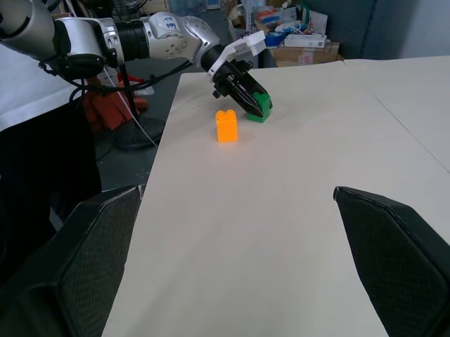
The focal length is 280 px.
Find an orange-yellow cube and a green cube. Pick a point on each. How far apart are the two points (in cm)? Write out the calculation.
Orange-yellow cube: at (227, 126), depth ≈ 42.5 cm
Green cube: at (265, 106), depth ≈ 45.9 cm
Offset in the image plane ≈ 7.5 cm
Depth offset = 45.9 − 42.5 = 3.4 cm
Total distance = √(offset in the image plane² + depth offset²) = √(7.5² + 3.4²) = 8.2 cm
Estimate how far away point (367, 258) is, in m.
0.081
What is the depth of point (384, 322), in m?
0.073
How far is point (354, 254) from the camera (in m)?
0.090
